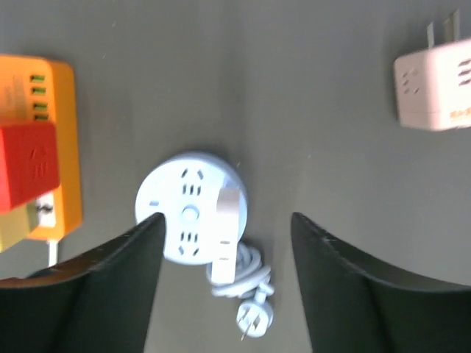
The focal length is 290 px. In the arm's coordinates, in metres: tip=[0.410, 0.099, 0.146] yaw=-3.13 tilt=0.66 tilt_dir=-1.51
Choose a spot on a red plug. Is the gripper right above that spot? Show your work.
Red plug: pixel (28, 147)
Going straight down, the gripper lands at: (233, 178)
Gap right in the image ≈ -0.148 m
Gap up in the image ≈ 0.028 m
Image right, in the arm's axes = (cos(yaw), sin(yaw)) = (cos(-3.13), sin(-3.13)) = (-1.000, -0.012)
Image up, in the arm's axes = (-sin(yaw), cos(yaw)) = (0.012, -1.000)
Move = gap right · image right + gap up · image up = -0.148 · (-1.000, -0.012) + 0.028 · (0.012, -1.000) = (0.148, -0.026) m
Goal = tip + move = (0.410, 0.099) + (0.148, -0.026) = (0.558, 0.073) m
Length of the move = √(0.148² + (-0.026)²) = 0.150 m
Lined up (within 0.02 m)? 0.150 ≥ 0.02, so no
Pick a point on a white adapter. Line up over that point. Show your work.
White adapter: pixel (432, 76)
Going straight down, the gripper lands at: (233, 178)
Gap right in the image ≈ 0.138 m
Gap up in the image ≈ 0.080 m
Image right, in the arm's axes = (cos(yaw), sin(yaw)) = (cos(-3.13), sin(-3.13)) = (-1.000, -0.012)
Image up, in the arm's axes = (-sin(yaw), cos(yaw)) = (0.012, -1.000)
Move = gap right · image right + gap up · image up = 0.138 · (-1.000, -0.012) + 0.080 · (0.012, -1.000) = (-0.137, -0.082) m
Goal = tip + move = (0.410, 0.099) + (-0.137, -0.082) = (0.273, 0.017) m
Length of the move = √((-0.137)² + (-0.082)²) = 0.160 m
Already lined up (within 0.02 m)? 0.160 ≥ 0.02, so no
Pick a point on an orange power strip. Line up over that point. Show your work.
Orange power strip: pixel (37, 84)
Going straight down, the gripper lands at: (233, 178)
Gap right in the image ≈ -0.160 m
Gap up in the image ≈ 0.075 m
Image right, in the arm's axes = (cos(yaw), sin(yaw)) = (cos(-3.13), sin(-3.13)) = (-1.000, -0.012)
Image up, in the arm's axes = (-sin(yaw), cos(yaw)) = (0.012, -1.000)
Move = gap right · image right + gap up · image up = -0.160 · (-1.000, -0.012) + 0.075 · (0.012, -1.000) = (0.161, -0.073) m
Goal = tip + move = (0.410, 0.099) + (0.161, -0.073) = (0.571, 0.026) m
Length of the move = √(0.161² + (-0.073)²) = 0.177 m
Already lined up (within 0.02 m)? 0.177 ≥ 0.02, so no
